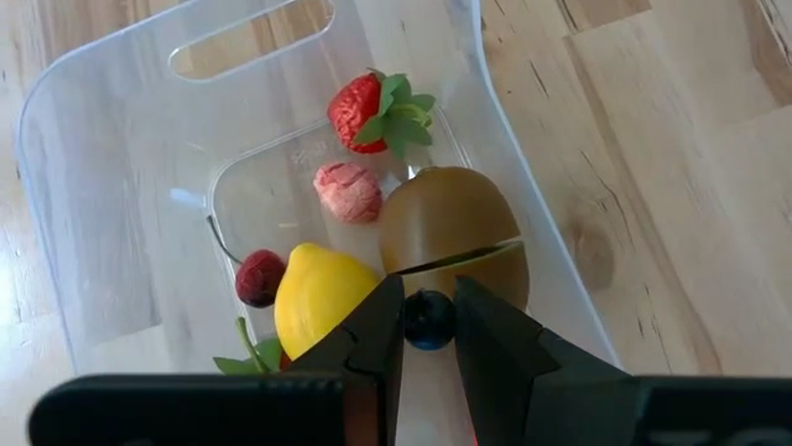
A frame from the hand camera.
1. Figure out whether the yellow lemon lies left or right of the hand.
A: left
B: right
A: left
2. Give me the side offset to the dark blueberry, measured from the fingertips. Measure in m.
Left 0.003 meters.
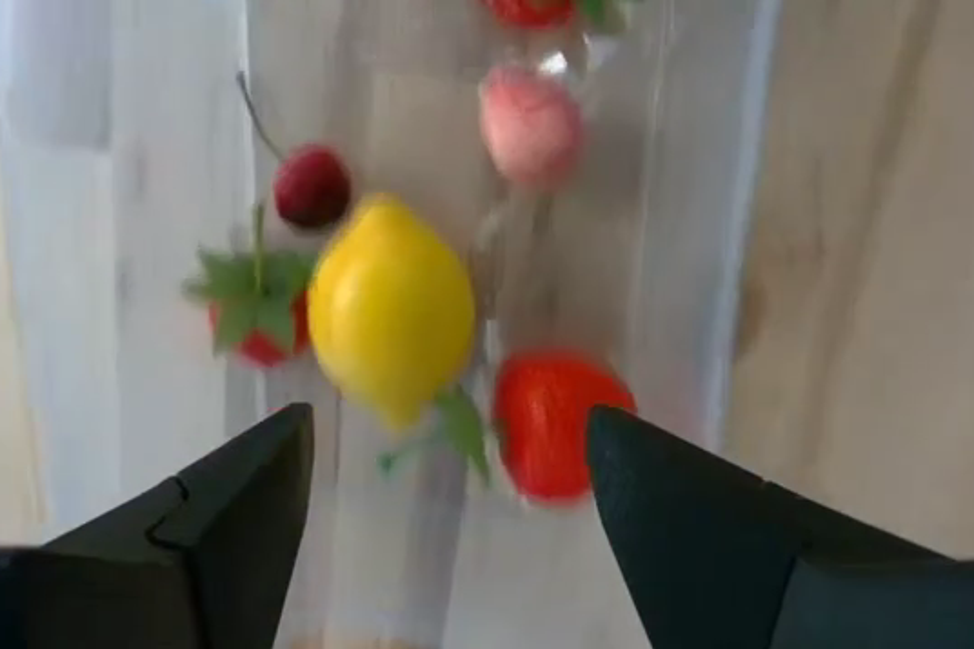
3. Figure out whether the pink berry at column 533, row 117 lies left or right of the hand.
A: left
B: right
B: right
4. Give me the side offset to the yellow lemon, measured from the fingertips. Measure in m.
Left 0.015 meters.
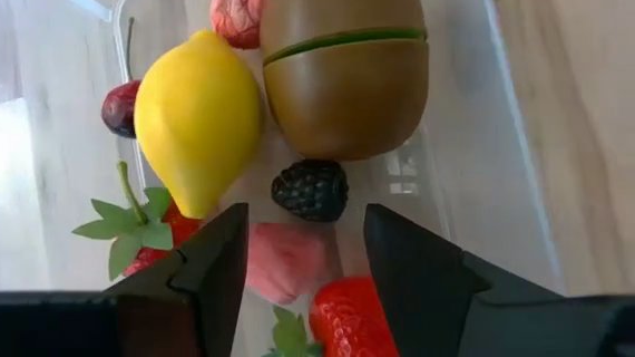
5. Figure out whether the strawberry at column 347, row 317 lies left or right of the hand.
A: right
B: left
A: right
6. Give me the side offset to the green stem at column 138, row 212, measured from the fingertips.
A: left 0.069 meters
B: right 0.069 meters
A: left 0.069 meters
